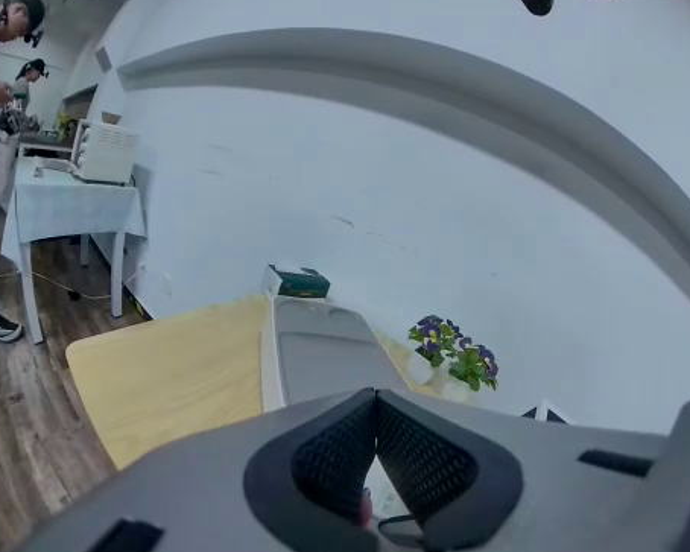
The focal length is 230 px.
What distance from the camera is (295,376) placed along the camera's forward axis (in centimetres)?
26.7

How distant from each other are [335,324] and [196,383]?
240 mm

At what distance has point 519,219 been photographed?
0.50 m

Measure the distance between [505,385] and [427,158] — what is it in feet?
2.33

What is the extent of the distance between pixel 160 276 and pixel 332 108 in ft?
3.72

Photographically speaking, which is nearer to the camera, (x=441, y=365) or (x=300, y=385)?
(x=300, y=385)

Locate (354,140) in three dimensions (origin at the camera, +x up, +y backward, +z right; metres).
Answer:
(0.401, -0.624, 0.023)

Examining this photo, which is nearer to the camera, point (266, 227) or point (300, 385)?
point (300, 385)

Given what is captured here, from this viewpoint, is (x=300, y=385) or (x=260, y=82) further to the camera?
(x=260, y=82)

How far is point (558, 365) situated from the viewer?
495 mm

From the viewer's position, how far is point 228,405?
0.27 meters

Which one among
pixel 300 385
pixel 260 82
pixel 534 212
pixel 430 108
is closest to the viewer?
pixel 300 385

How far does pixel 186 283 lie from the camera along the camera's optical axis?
96.9 centimetres

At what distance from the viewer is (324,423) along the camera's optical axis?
0.229 ft

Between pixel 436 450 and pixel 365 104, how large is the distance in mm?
787

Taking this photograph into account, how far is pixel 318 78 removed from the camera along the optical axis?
2.074 feet

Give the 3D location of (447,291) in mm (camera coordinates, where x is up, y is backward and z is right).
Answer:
(-42, -593, 282)

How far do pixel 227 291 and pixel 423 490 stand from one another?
953 millimetres

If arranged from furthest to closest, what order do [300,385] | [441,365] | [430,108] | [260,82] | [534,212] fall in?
[260,82]
[430,108]
[534,212]
[441,365]
[300,385]

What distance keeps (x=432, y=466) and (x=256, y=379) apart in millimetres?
333

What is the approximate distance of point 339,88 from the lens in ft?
2.02

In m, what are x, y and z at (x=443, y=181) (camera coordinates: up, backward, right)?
(0.256, -0.558, 0.259)

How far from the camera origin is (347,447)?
2.91 inches
